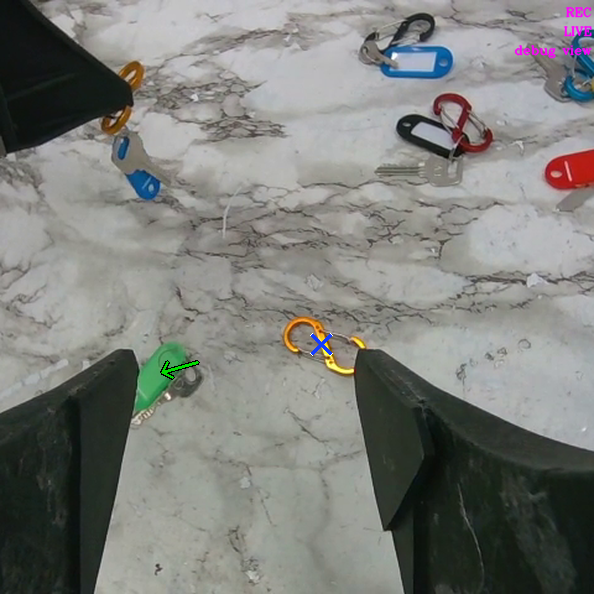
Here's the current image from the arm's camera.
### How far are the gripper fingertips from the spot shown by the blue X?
13.5cm

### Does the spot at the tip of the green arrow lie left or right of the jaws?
left

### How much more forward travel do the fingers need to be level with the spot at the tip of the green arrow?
7.6cm

